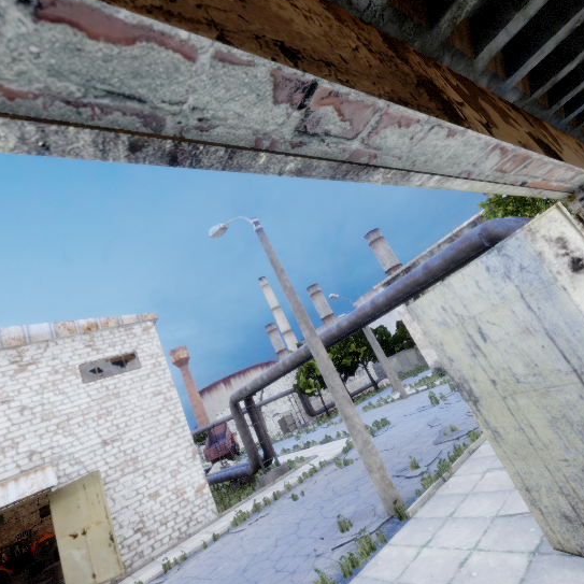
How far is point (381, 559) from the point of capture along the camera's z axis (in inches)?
268

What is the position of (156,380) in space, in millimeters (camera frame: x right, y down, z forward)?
(-7480, 4844, 18447)

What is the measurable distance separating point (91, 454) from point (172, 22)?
1894cm

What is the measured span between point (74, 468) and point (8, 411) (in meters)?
3.84

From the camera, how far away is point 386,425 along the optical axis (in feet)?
67.7

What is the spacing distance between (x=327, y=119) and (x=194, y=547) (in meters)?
16.5

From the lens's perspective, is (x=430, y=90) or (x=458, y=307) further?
(x=458, y=307)

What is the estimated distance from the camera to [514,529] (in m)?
5.97

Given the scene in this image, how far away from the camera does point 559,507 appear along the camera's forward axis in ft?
15.3

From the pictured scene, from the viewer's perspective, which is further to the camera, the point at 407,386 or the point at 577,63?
the point at 407,386

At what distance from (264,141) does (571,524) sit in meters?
6.14

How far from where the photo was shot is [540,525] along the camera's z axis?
16.5ft

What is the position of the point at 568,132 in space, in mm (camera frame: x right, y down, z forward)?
(2920, -1690, 3849)

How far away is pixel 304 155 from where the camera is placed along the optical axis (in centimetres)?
113

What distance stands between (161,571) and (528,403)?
13547 millimetres

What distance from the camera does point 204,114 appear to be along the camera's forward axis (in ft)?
2.73

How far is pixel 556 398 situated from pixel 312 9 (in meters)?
4.86

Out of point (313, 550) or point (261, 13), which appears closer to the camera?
point (261, 13)

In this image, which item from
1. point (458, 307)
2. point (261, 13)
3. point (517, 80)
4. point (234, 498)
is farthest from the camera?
point (234, 498)

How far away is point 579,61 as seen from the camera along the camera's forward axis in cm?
264

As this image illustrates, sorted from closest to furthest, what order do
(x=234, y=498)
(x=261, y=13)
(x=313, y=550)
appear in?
(x=261, y=13), (x=313, y=550), (x=234, y=498)

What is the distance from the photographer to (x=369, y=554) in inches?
280

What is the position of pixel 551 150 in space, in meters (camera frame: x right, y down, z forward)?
(1.81, -1.00, 2.54)
